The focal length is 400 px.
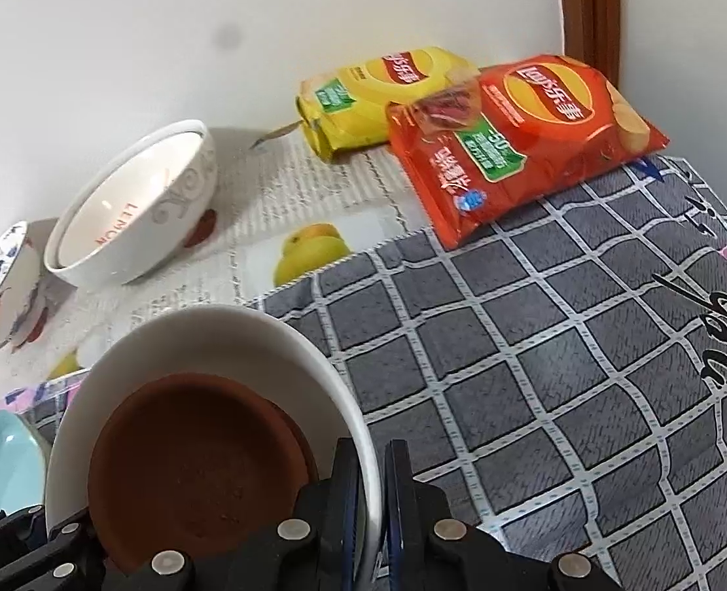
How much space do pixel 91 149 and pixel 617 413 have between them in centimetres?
53.3

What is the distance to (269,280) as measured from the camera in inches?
10.81

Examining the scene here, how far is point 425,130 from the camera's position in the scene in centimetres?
24.7

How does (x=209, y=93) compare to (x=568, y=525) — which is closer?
(x=568, y=525)

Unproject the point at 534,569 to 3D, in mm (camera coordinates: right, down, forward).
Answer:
(34, 53, 61)

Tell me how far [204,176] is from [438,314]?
220 mm

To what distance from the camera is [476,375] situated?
19.3cm

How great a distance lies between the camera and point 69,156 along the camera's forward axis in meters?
0.363

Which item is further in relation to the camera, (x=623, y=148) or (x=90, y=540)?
(x=623, y=148)

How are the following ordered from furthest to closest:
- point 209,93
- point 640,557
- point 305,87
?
point 209,93 > point 305,87 > point 640,557

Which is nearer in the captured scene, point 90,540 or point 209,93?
point 90,540

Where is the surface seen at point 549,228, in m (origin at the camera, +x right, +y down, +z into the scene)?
(0.121, -0.047, 0.244)

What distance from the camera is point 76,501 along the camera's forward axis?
105 millimetres

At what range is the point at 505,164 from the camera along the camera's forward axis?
22.4 centimetres

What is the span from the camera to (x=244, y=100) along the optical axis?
39.5 cm

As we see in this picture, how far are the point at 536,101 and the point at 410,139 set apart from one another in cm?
9.1

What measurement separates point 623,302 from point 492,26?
38.2 centimetres

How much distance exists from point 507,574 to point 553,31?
22.22 inches

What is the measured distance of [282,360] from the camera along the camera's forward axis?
0.120m

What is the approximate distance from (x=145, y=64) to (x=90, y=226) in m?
0.181

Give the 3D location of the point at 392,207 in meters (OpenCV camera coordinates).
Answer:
(0.020, -0.063, 0.282)

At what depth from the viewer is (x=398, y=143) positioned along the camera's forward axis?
27.0 centimetres

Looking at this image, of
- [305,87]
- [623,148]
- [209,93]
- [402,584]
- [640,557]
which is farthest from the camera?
[209,93]
